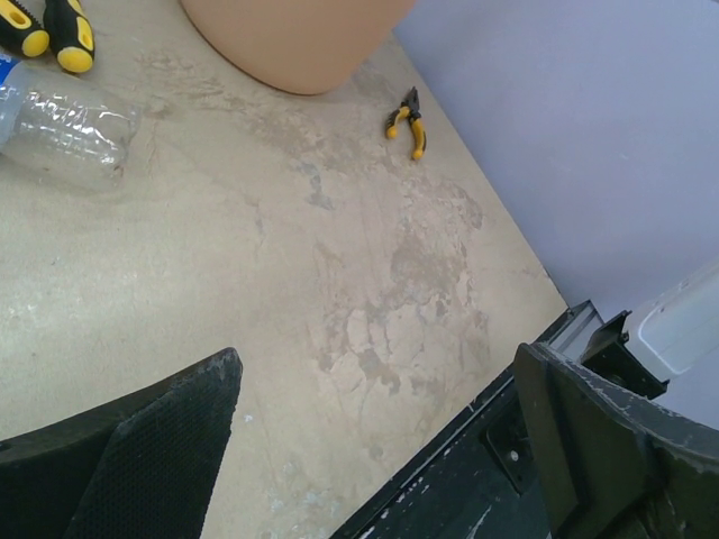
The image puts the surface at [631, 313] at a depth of 17.0 inches.
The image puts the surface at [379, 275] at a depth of 18.9 inches.
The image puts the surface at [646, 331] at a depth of 15.5 inches.
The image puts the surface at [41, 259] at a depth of 12.2 inches.
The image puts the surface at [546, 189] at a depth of 28.7 inches.
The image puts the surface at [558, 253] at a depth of 29.2 inches.
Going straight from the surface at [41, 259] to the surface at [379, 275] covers 10.7 inches.
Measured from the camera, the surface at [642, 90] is 24.0 inches away.
